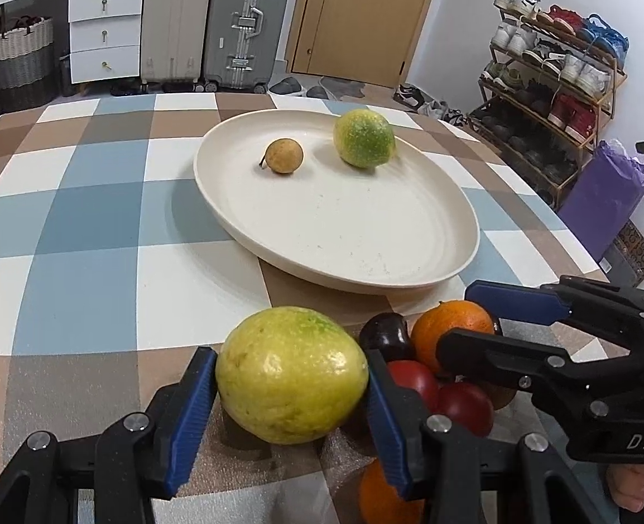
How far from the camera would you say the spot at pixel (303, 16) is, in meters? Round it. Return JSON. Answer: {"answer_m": 1.83}
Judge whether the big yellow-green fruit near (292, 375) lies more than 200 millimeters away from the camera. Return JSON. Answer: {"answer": false}
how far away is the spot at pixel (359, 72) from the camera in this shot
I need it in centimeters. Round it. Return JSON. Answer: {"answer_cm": 224}
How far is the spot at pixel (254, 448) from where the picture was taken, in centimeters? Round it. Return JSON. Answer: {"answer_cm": 13}
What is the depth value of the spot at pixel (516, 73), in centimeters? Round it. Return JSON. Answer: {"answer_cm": 145}
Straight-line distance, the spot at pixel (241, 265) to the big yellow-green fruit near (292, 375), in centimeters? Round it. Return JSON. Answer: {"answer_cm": 12}
